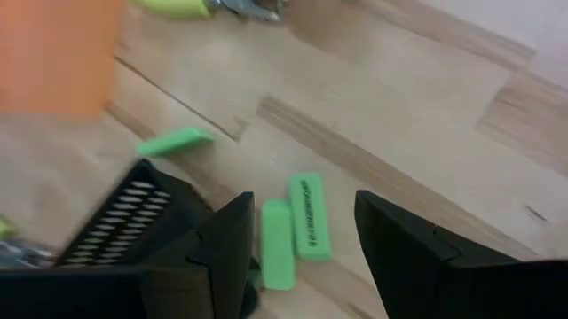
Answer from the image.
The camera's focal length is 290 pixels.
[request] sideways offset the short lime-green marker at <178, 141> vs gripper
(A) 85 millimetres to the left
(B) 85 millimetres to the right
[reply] (A) 85 millimetres to the left
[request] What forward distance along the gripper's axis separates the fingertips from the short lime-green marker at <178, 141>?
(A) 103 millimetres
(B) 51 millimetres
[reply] (A) 103 millimetres
